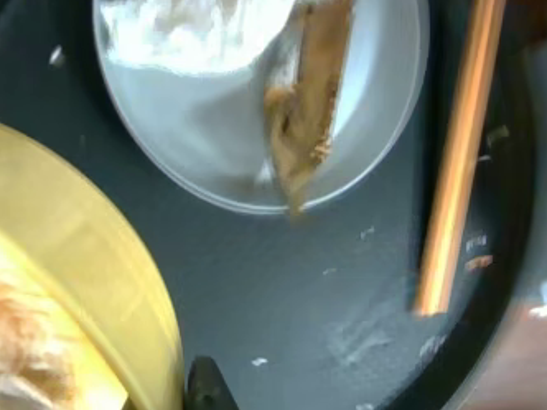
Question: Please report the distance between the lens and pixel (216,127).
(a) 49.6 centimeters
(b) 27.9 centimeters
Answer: (b) 27.9 centimeters

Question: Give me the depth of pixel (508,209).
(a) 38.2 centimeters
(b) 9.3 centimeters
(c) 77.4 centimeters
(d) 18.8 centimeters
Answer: (a) 38.2 centimeters

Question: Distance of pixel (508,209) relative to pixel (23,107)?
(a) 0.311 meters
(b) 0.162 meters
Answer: (a) 0.311 meters

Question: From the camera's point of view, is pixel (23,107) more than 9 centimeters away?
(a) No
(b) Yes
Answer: (b) Yes

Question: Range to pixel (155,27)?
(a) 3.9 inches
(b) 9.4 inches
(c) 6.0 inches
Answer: (b) 9.4 inches

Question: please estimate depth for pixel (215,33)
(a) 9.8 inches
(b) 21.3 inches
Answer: (a) 9.8 inches

